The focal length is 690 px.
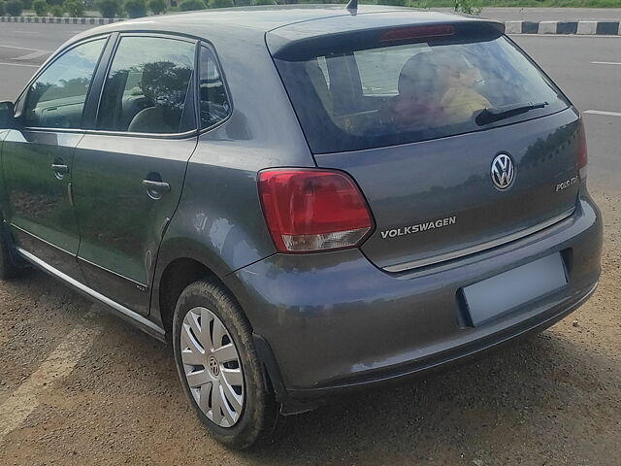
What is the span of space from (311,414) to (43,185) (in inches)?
75.1

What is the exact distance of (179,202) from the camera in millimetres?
2658

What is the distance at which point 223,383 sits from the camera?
2.64 m

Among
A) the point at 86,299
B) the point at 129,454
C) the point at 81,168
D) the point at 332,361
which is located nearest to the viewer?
the point at 332,361

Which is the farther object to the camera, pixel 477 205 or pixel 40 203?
pixel 40 203

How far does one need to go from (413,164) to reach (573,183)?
86 cm

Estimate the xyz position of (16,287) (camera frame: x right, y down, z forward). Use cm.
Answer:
(-190, 36, 444)

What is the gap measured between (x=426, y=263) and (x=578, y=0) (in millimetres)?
23622

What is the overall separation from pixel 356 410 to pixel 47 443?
129cm

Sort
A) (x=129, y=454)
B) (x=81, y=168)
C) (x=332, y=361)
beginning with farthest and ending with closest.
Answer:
(x=81, y=168)
(x=129, y=454)
(x=332, y=361)

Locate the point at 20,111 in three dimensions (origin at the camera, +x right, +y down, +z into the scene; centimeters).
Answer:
(-170, -71, 402)

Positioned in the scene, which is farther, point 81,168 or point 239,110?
point 81,168

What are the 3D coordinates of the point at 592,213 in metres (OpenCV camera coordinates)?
(1.19, -0.08, 2.89)

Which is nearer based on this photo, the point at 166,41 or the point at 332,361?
the point at 332,361

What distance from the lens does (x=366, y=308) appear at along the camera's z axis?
7.34 ft

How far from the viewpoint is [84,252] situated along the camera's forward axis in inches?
134

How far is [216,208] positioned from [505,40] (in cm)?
148

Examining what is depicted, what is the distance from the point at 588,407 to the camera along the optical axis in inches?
111

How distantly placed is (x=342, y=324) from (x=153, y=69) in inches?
60.3

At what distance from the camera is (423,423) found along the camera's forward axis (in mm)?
2795

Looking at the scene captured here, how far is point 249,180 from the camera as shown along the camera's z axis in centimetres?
236

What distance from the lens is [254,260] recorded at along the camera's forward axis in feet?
7.64

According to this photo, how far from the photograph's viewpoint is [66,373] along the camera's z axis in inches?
132
